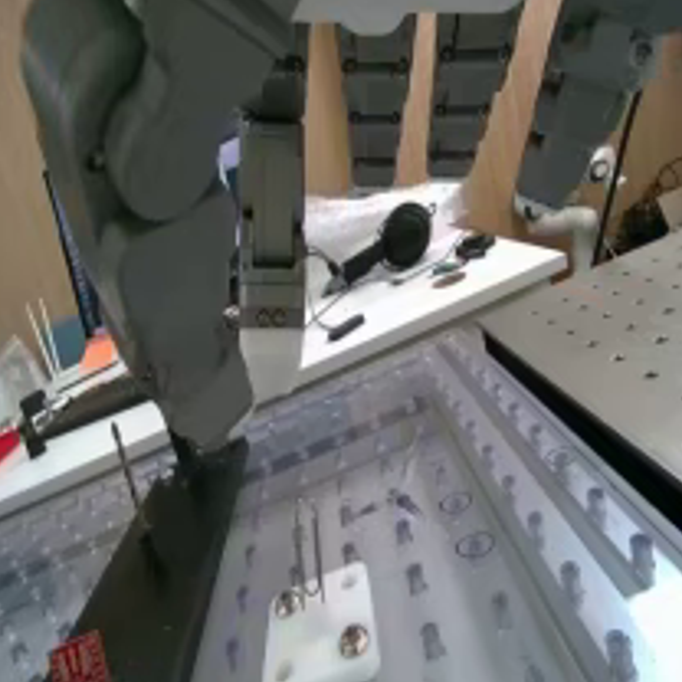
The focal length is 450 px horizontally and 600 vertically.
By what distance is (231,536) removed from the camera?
242mm

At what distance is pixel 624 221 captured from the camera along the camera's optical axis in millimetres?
2697

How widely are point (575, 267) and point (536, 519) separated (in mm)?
2615

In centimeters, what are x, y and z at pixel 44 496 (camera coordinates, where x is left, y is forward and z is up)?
(43.2, 65.4, -17.1)

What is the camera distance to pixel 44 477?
66.5cm

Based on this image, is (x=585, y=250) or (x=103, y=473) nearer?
(x=103, y=473)

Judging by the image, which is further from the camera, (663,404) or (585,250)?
(585,250)

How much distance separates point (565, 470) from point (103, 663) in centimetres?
19.0

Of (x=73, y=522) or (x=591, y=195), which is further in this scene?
(x=591, y=195)

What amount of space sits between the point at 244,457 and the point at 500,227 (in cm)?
247.1

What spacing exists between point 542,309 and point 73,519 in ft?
1.227

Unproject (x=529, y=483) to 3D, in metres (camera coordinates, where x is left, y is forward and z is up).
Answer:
(-0.081, 0.192, -0.046)

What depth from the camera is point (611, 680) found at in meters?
0.120

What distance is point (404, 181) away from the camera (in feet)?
7.983

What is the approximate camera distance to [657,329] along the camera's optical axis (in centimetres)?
25.8

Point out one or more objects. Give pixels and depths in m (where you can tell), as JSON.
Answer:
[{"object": "screw heads", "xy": [355, 641], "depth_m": 0.147}, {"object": "white mount", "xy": [309, 647], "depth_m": 0.154}, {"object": "paper clip", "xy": [316, 549]}, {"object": "dark slab", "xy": [198, 565], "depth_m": 0.216}]

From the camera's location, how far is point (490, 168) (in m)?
2.465

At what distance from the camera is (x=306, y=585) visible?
179 millimetres
